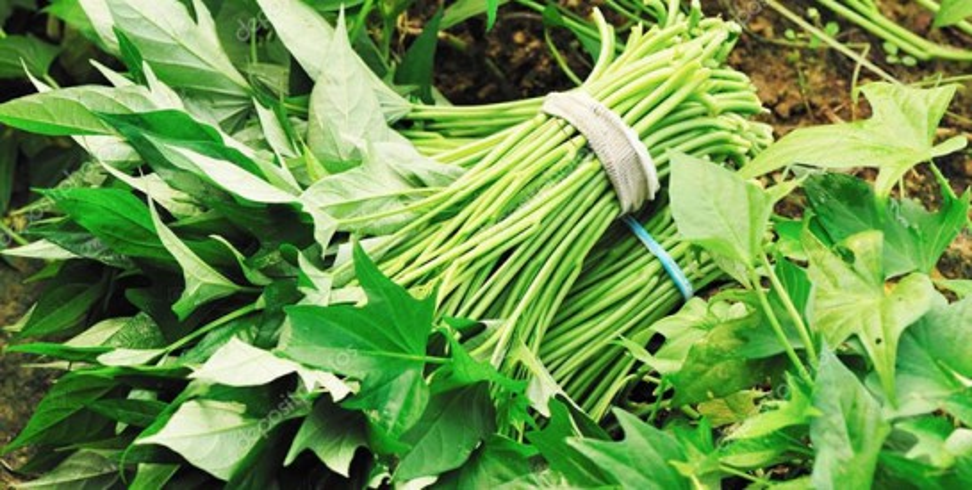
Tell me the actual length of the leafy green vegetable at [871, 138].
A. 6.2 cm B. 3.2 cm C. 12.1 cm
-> C.
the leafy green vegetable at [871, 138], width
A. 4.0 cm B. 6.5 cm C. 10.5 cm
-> B.
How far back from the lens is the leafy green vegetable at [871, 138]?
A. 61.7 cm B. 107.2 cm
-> B.
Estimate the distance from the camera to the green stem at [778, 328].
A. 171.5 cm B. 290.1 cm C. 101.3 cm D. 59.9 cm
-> C.
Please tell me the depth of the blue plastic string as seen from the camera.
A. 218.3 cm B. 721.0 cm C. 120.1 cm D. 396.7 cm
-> C.
